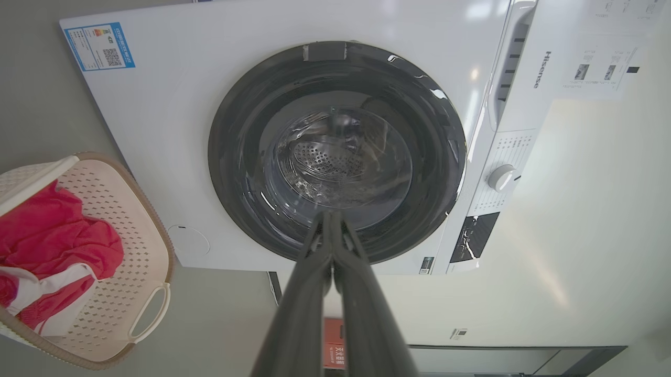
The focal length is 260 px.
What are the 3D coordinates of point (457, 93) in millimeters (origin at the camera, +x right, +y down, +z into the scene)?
(202, -140, 415)

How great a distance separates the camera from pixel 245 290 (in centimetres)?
117.6

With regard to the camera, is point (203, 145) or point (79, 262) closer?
point (79, 262)

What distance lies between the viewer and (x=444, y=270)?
0.667 meters

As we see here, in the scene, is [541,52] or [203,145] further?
[203,145]

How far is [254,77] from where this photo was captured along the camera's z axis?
0.398 m

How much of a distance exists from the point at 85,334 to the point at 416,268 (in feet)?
2.239

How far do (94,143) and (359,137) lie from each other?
1.696 feet

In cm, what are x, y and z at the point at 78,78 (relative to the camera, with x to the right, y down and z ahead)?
(-46.8, -18.3, 44.5)

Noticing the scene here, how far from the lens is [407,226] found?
0.565 metres

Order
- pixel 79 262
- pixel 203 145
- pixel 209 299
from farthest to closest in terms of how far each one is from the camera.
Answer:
pixel 209 299, pixel 203 145, pixel 79 262

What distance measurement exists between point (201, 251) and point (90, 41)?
0.504 meters

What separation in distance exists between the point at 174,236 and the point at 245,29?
539mm

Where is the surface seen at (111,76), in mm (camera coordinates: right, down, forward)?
(-391, -181, 434)

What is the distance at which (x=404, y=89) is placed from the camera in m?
0.400

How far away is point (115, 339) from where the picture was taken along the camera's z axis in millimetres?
399

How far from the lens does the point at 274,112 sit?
442 millimetres

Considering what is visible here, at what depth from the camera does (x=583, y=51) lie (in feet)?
1.243

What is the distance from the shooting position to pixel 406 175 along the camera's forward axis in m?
0.529

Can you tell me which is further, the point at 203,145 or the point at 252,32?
the point at 203,145

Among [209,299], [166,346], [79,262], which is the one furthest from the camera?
[209,299]

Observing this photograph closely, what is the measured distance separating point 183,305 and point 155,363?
0.159 meters

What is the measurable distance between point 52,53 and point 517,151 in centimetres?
84.8
